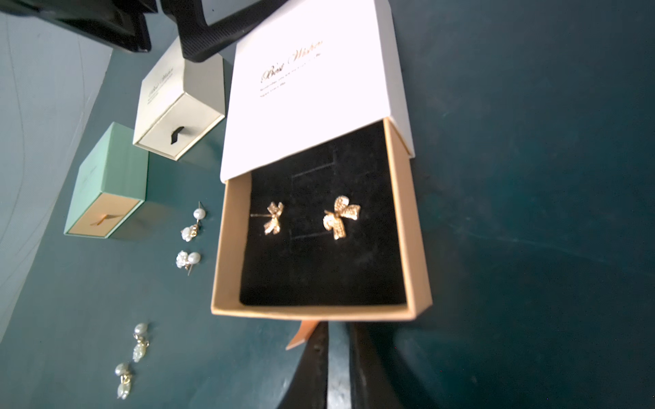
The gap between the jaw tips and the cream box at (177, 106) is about 203 mm.
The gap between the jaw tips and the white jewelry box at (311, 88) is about 101 mm.
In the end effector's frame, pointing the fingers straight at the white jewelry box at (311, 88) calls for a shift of 9 mm to the left and 84 mm up.
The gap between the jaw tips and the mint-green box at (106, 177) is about 281 mm.
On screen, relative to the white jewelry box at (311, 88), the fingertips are lower.
